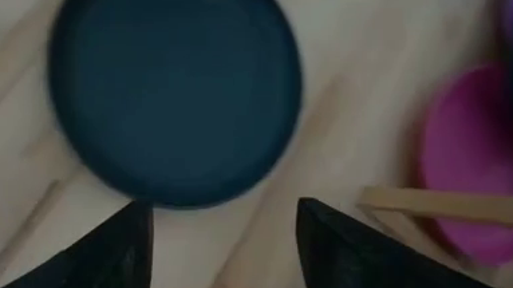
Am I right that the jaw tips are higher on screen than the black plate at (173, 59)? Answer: No.
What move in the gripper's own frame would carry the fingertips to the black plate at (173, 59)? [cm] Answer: 2.6 left / 0.4 up / 24.1 forward
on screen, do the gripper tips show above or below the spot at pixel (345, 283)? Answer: Above.
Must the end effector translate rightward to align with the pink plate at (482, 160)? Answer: Yes.
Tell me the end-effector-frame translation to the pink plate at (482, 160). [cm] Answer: 28.9 right / 11.0 down / 31.8 forward
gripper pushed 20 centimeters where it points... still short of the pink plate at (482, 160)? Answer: Yes.
